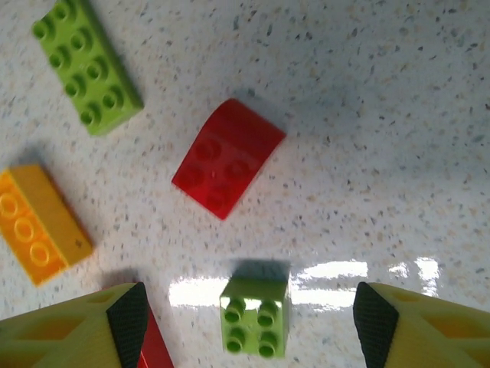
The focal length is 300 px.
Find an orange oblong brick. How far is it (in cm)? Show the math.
Pixel: (41, 231)
Edges: (3, 172), (65, 269)
Size in pixels = √((65 - 3)² + (269 - 172)²) = 115 px
Actual size ≈ 6.2 cm
Distance from the camera = focal length × actual size / size in pixels = 300 × 6.2 / 115 = 16.2 cm
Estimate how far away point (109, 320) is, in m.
0.070
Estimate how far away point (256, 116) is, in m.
0.141
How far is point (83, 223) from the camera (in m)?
0.183
